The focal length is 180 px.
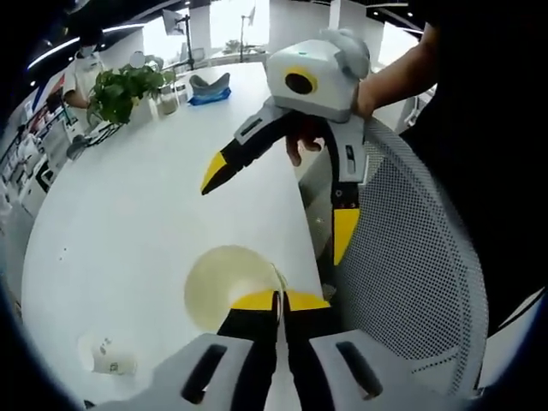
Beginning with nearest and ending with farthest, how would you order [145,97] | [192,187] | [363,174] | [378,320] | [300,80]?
[300,80] → [363,174] → [378,320] → [192,187] → [145,97]

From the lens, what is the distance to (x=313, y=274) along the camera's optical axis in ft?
0.77

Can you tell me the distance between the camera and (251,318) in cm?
7.1

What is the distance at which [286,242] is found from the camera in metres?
0.26

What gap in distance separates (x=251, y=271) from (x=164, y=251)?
198mm

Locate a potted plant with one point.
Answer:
(124, 91)

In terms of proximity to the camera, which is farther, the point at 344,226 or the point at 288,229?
the point at 288,229

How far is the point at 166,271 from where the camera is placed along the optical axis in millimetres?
221

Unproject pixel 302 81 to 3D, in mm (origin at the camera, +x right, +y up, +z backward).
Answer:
(19, 94, -115)

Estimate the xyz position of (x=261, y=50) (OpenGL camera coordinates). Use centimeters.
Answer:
(-29.3, 276.7, -235.5)

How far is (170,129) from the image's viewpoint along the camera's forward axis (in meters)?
0.48

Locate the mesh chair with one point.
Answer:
[411, 265]

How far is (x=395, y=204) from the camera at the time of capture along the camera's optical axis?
20.1 centimetres

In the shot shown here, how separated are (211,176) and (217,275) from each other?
106 millimetres

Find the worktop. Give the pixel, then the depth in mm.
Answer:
(145, 223), 269 mm

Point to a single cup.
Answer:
(110,357)

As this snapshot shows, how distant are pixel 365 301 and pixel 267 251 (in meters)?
0.17

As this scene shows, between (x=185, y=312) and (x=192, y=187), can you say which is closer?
(x=185, y=312)

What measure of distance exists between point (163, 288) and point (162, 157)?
32.7 cm

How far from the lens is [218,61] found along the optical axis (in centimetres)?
239.5

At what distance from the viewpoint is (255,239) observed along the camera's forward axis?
26.5 centimetres
